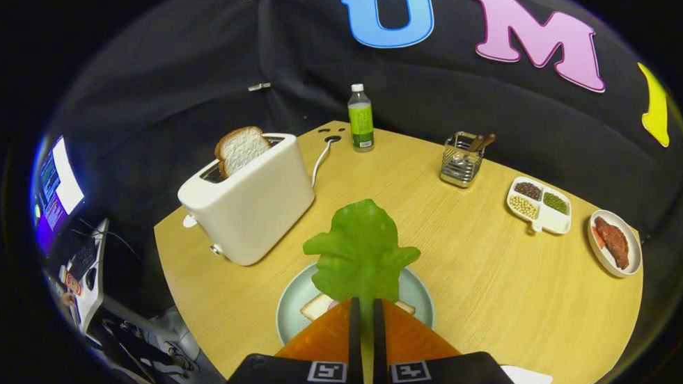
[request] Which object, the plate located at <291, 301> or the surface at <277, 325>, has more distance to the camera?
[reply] The plate located at <291, 301>.
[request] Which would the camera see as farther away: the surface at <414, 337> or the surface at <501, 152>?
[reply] The surface at <501, 152>.
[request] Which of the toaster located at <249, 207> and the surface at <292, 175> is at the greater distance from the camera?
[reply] The surface at <292, 175>.
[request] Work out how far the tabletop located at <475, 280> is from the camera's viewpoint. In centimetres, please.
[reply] ~25.5 cm.
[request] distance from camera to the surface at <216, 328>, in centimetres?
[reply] ~25.0 cm.
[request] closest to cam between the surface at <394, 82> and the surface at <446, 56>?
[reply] The surface at <446, 56>.
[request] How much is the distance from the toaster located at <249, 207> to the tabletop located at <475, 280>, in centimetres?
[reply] ~34.1 cm.
